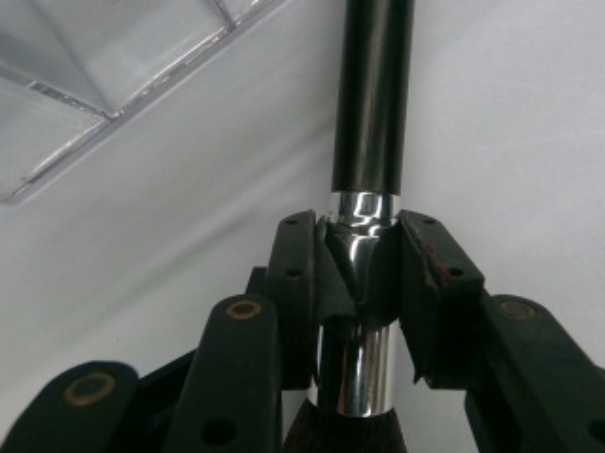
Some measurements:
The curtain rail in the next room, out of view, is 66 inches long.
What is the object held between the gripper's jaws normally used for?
It looks like a brush for applying makeup.
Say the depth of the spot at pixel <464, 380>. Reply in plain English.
Somewhere near 73 mm.
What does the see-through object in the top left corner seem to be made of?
Clear plastic
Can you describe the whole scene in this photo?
A black gripper is holding a brush with a black handle, a shiny silver collar and dark bristles. It is above a plain, pale surface. Part of a transparent, divided container shows in the top left corner.
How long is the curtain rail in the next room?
66 inches
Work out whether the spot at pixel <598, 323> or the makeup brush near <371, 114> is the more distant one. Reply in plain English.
My answer is the spot at pixel <598, 323>.
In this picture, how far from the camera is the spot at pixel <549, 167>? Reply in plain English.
Around 107 mm.
